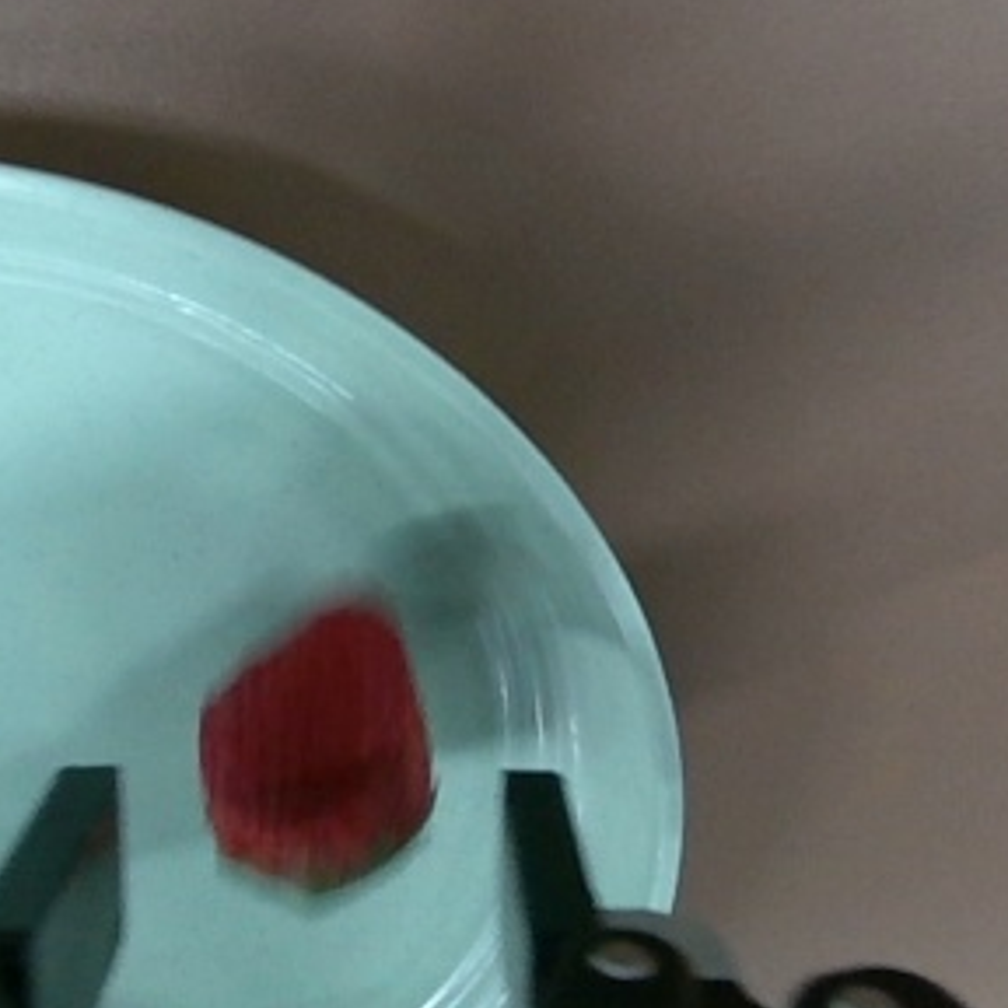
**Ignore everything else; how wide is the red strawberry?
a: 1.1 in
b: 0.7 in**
a

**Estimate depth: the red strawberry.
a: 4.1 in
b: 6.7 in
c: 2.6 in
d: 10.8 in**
b

